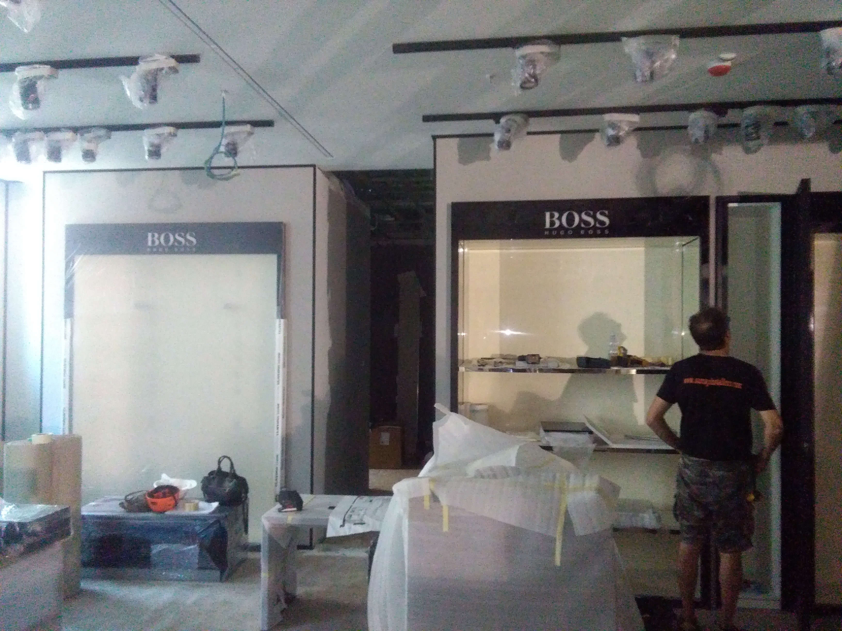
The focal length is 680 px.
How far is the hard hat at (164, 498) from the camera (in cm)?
458.1
